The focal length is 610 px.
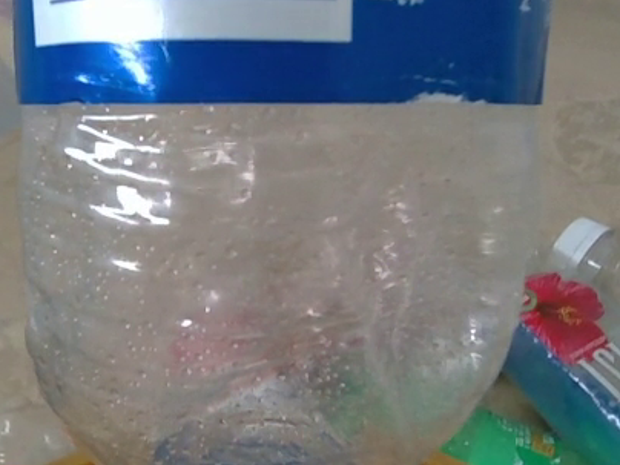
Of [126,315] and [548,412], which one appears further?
[548,412]

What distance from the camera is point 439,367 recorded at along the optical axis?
0.068 meters

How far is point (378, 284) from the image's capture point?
6.3cm

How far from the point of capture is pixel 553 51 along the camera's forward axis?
0.502 metres

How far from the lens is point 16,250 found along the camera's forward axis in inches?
19.28

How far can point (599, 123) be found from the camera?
44.5cm

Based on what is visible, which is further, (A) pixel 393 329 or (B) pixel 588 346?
(B) pixel 588 346

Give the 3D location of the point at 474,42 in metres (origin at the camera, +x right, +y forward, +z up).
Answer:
(0.016, 0.063, 0.019)

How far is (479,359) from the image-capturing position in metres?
0.071

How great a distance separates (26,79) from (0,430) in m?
0.380

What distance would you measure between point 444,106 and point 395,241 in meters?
0.015

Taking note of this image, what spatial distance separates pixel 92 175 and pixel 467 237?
0.133 feet

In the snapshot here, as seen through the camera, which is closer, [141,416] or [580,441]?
[141,416]

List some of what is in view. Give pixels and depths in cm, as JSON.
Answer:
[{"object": "blue label", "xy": [278, 72], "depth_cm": 5.8}]

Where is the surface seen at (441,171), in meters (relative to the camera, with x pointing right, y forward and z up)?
(0.014, 0.065, 0.006)

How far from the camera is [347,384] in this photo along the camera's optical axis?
0.063 m

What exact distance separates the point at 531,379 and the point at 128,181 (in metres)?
0.285

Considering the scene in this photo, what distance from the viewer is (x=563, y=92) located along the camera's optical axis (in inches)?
18.53
